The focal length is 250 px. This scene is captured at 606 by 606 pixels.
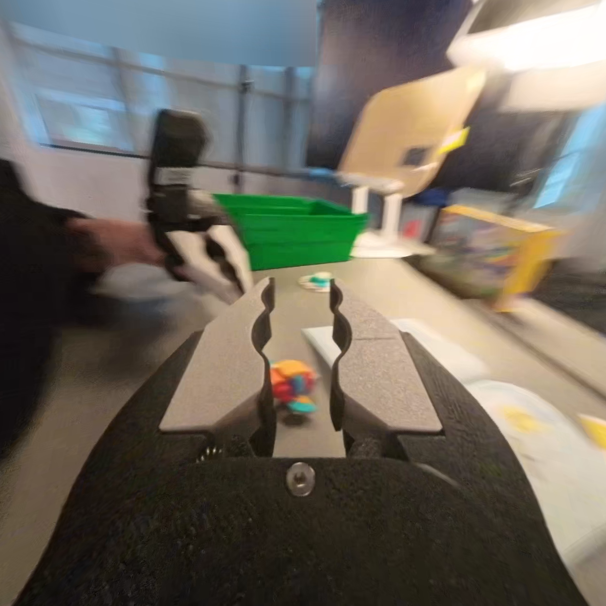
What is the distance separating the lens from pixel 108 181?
2.503m

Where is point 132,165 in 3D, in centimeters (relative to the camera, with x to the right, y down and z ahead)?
(-165.8, -134.2, 247.6)

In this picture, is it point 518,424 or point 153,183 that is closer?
point 518,424

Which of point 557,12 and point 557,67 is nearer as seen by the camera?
point 557,12

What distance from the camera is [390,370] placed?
7.9 centimetres

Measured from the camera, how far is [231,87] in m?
2.387

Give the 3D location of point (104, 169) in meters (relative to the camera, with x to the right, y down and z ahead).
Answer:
(-1.916, -1.285, 2.456)

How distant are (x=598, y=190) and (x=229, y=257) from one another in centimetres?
576.2

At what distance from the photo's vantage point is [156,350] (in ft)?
0.860

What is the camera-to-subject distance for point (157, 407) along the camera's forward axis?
68mm

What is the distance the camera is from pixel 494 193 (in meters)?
1.730

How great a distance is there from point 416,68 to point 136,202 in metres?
2.661

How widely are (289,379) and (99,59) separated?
10.927 ft

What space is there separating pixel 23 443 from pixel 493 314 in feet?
1.907

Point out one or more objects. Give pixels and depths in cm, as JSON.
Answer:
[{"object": "blurred model", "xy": [292, 383], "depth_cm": 21.7}, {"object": "green bin", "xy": [295, 233], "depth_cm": 46.5}, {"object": "yellow box", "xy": [491, 255], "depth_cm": 44.3}]

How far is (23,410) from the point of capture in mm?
186

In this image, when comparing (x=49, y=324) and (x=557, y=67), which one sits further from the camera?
(x=557, y=67)

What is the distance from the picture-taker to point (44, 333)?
0.212m
